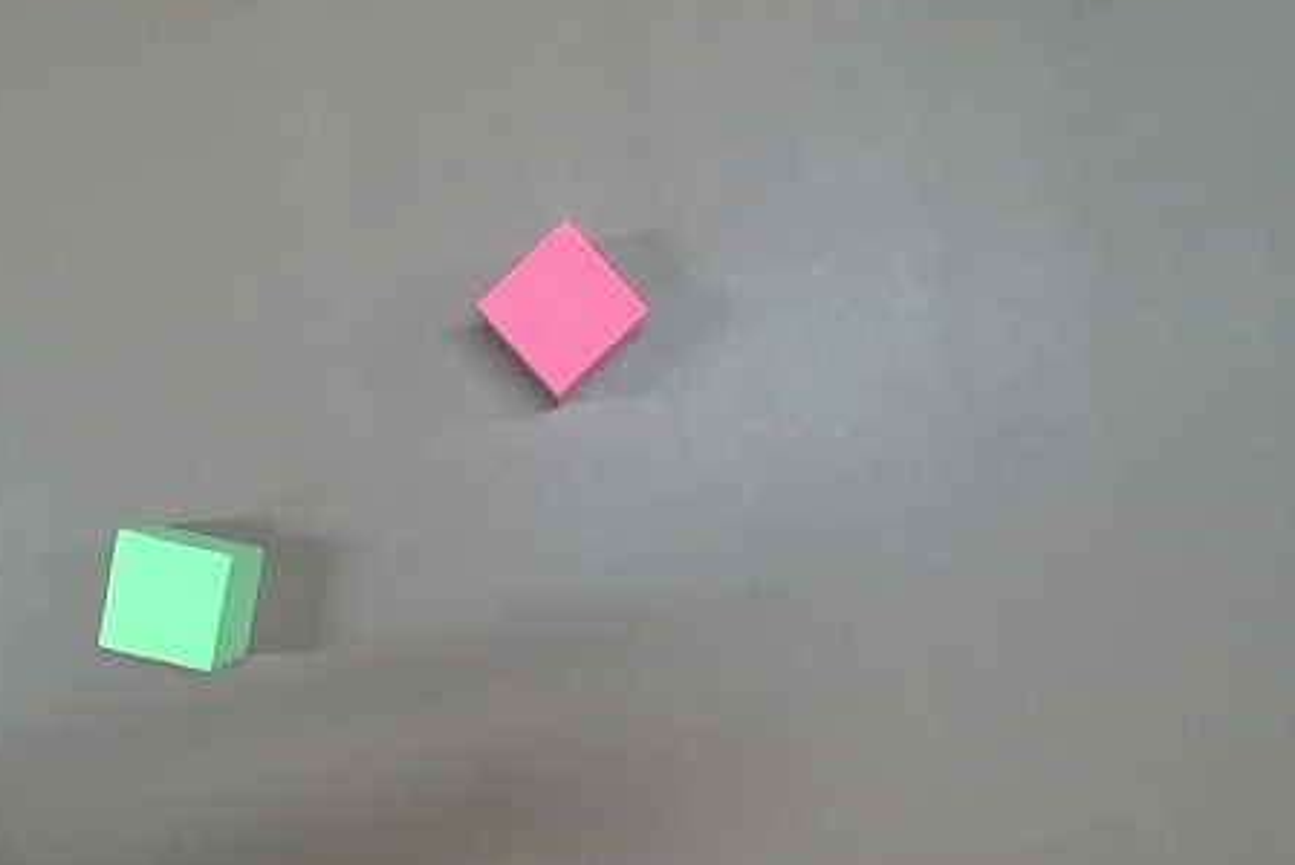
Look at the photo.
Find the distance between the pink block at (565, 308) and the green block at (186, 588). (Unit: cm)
23
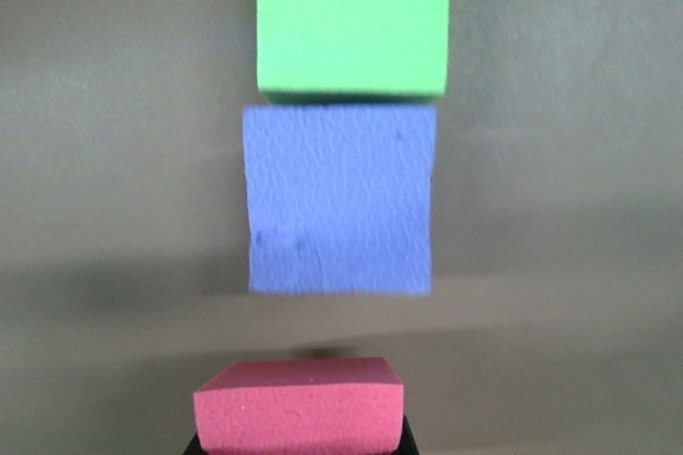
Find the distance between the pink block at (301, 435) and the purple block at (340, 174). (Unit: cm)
8
